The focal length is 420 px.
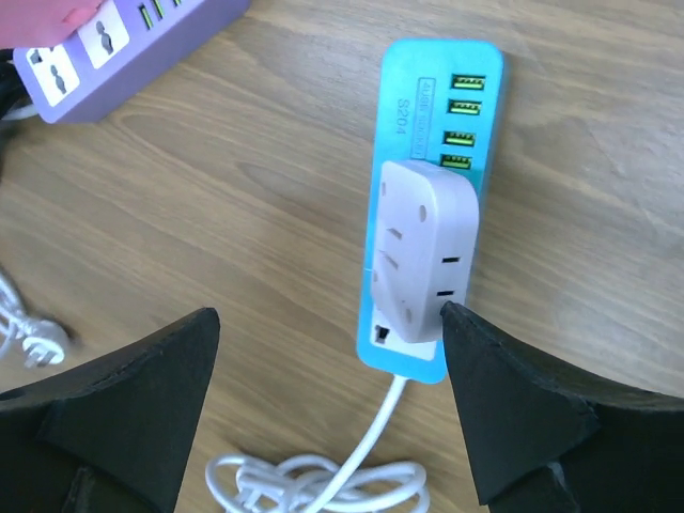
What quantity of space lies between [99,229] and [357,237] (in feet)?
0.715

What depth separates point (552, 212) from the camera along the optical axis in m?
0.193

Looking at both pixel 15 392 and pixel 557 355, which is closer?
pixel 15 392

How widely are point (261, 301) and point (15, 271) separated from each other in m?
0.283

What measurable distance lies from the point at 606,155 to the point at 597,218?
0.027 m

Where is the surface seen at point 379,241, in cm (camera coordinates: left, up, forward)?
(-1.5, 0.8, 18.0)

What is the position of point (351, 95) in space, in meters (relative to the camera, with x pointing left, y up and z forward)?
(-0.004, 0.083, 0.214)

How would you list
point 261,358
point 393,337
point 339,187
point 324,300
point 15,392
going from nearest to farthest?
point 15,392 < point 393,337 < point 339,187 < point 324,300 < point 261,358

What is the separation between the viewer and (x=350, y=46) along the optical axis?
0.206 metres

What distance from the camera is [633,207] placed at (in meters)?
0.180

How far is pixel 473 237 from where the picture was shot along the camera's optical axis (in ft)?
0.478

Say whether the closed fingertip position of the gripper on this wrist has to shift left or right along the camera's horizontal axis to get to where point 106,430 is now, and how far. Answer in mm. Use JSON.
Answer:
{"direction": "left", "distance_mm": 41}

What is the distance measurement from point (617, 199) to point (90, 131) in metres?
0.328

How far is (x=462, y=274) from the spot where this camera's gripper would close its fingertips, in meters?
0.050

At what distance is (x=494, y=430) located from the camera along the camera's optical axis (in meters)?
0.097

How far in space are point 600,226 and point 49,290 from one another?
17.08 inches

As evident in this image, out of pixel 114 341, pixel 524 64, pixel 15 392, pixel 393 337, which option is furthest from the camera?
pixel 114 341

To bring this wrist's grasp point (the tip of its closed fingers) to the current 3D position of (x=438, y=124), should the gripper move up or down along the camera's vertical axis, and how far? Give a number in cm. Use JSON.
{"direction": "up", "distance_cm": 7.4}

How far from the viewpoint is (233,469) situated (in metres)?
0.358

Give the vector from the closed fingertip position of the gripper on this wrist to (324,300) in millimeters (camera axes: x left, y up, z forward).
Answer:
(7, -6, 113)

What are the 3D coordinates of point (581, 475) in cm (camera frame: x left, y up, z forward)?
(-3.6, -3.2, 6.2)

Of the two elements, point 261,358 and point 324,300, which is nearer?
point 324,300

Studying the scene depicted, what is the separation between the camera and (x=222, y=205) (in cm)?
27.0

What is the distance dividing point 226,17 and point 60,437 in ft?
0.720

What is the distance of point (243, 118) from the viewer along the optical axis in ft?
0.800

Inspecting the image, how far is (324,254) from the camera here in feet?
0.824

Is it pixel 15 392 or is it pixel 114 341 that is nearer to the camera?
pixel 15 392
